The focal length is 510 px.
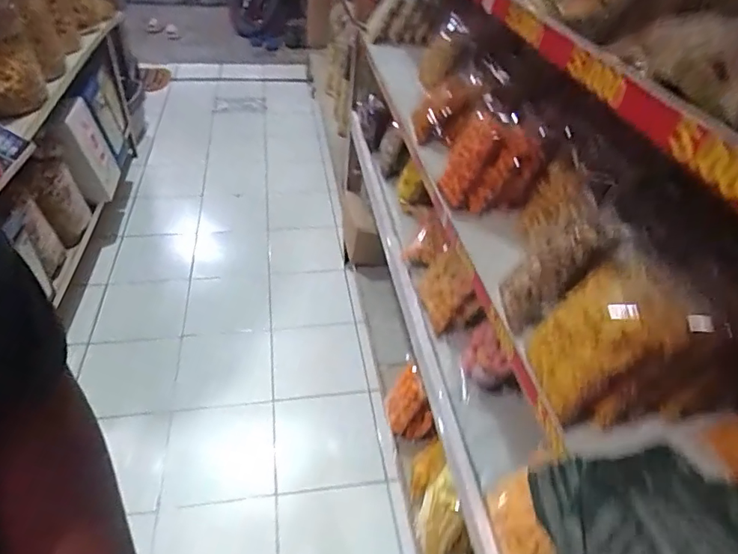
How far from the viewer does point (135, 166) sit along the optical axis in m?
2.353

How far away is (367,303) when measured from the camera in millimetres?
1749

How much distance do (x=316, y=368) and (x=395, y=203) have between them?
2.935ft

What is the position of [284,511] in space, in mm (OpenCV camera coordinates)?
(-216, 602, 1297)

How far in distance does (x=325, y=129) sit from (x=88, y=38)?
1.095m

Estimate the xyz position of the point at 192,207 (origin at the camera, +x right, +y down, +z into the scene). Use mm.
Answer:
(-777, -305, 2229)

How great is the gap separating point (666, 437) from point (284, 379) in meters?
1.655

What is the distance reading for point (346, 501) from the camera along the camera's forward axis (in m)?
1.301

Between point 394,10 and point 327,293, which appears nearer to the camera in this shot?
point 394,10

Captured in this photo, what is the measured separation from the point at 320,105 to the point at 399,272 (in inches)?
77.45

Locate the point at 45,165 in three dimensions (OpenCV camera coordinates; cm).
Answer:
(-110.3, -37.9, 172.5)

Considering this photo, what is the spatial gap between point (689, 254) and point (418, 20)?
3.552 ft

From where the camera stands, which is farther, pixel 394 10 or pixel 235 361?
pixel 235 361

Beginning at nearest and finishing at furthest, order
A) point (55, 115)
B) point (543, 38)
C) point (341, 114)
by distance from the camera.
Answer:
point (543, 38)
point (55, 115)
point (341, 114)

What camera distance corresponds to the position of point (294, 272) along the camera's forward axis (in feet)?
6.964

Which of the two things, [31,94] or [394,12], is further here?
[31,94]

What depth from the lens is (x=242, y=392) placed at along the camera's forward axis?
5.195 feet

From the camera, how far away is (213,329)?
183.7 cm

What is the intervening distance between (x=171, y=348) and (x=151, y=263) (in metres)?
0.410

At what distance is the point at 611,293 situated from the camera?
471 mm

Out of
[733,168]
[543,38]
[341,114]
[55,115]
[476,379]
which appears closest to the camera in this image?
[733,168]

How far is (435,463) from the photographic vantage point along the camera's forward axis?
1141 millimetres

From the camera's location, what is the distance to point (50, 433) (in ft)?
1.238
